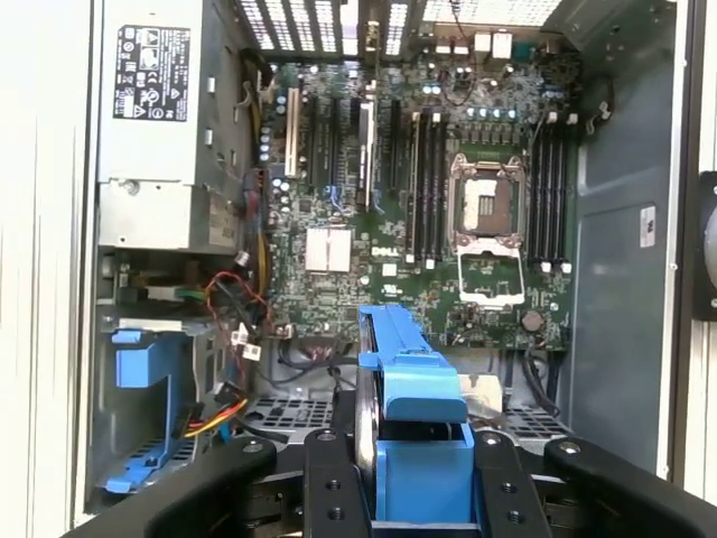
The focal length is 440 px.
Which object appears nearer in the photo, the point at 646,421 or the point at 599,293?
the point at 646,421

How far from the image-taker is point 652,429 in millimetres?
314

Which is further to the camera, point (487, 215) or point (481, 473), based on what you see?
point (487, 215)

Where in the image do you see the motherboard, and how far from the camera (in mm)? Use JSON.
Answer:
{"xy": [448, 224], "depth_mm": 442}

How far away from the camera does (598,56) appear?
1.306ft

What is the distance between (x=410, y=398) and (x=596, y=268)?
37.7cm

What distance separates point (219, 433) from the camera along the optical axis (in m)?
0.352

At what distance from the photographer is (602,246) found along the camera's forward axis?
1.300ft

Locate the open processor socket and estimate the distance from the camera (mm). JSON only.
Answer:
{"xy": [483, 220], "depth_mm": 442}

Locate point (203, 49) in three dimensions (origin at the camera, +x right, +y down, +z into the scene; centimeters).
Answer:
(-10.8, -15.3, 30.0)

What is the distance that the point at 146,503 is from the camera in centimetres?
7.9

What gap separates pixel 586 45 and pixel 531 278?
0.219 meters

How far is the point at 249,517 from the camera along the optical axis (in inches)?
3.69

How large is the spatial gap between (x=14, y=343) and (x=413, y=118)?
48.0 cm

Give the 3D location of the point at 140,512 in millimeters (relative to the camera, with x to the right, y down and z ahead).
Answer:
(-39, 43, 77)

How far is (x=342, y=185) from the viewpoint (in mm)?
441

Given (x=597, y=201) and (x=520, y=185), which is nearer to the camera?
(x=597, y=201)

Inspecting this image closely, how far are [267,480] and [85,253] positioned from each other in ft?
0.880

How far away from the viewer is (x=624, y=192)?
36.7 centimetres
